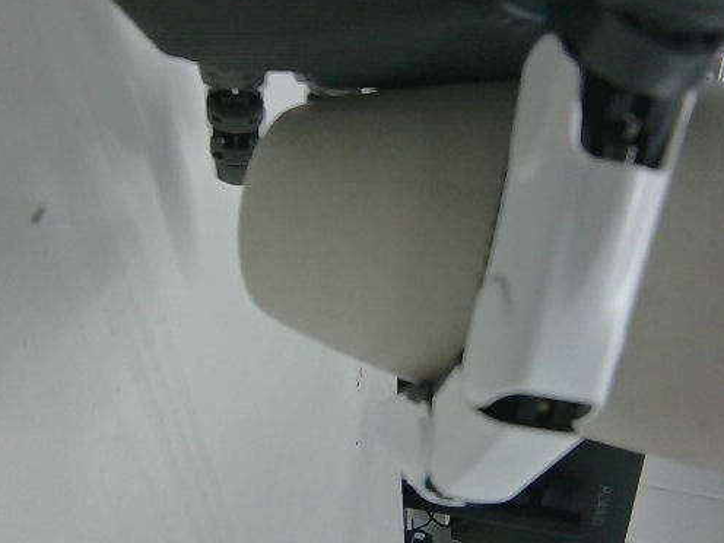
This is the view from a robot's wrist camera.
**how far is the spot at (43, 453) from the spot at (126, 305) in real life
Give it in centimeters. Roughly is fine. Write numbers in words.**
Six centimetres.

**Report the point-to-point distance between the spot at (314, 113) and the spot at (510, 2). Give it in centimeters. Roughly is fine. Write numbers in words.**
Five centimetres.

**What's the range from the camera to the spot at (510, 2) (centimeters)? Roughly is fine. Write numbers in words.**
Eight centimetres.

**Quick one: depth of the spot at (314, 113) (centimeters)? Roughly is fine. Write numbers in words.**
Twelve centimetres.

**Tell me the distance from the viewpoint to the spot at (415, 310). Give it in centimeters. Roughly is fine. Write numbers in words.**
Eleven centimetres.

